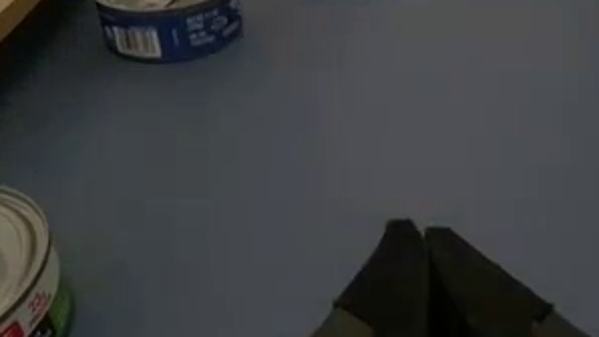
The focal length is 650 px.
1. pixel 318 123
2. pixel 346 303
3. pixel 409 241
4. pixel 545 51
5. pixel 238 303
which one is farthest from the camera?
pixel 545 51

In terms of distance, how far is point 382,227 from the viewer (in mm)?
258

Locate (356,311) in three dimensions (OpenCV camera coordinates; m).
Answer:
(0.007, 0.016, 0.074)

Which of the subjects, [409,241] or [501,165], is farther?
[501,165]

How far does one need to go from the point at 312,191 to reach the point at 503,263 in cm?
8.6

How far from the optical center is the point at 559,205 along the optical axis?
0.850 ft

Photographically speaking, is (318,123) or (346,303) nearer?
(346,303)

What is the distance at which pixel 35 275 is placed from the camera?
20.7 centimetres

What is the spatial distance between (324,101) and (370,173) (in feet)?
0.21

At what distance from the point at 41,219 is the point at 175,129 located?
108mm

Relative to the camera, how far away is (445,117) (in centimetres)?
31.7

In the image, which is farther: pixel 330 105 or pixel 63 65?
pixel 63 65

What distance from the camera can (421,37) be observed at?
38.7 centimetres

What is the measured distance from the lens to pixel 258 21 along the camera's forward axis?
1.372 ft

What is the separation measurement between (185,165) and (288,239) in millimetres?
70

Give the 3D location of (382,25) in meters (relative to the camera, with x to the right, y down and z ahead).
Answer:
(0.053, -0.091, 0.406)

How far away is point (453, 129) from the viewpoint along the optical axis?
1.012 feet

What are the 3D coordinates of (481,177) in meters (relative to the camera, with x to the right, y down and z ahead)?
(0.080, 0.004, 0.277)

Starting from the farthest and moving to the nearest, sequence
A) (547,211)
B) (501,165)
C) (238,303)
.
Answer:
(501,165) > (547,211) > (238,303)

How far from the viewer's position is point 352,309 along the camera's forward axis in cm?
7.5

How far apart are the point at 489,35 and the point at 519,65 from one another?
0.04m

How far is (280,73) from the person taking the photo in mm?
363

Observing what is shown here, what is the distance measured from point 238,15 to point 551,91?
19.0 cm
